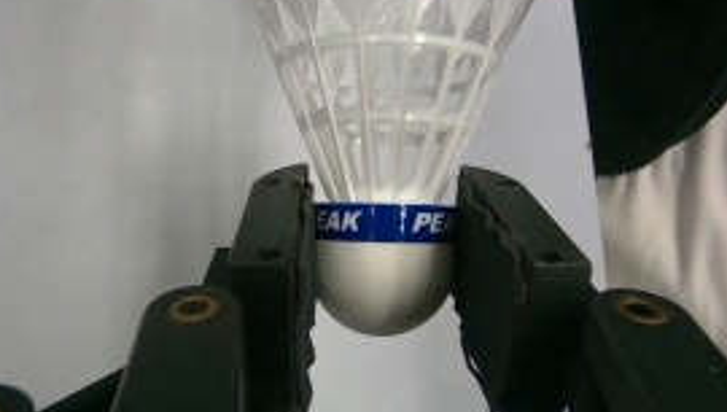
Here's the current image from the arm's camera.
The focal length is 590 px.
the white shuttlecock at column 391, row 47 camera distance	8.2 cm
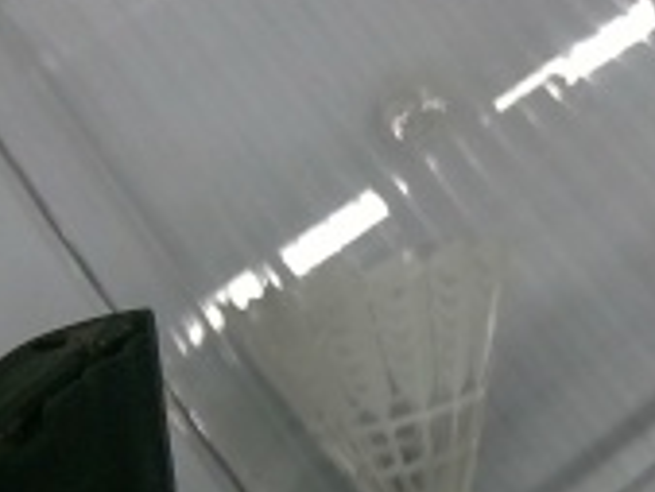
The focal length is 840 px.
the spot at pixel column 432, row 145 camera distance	22.8 cm
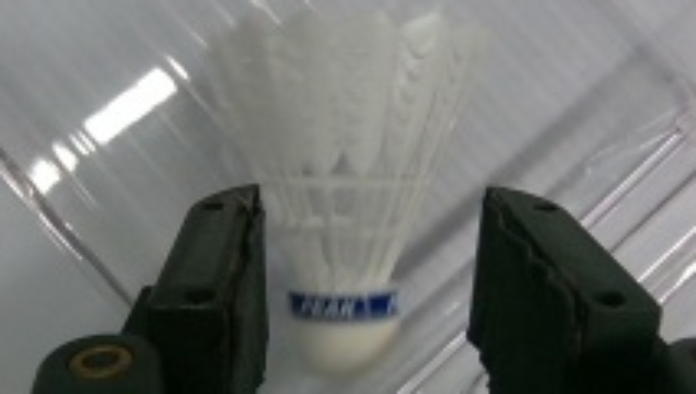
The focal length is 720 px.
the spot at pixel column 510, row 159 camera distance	20.2 cm
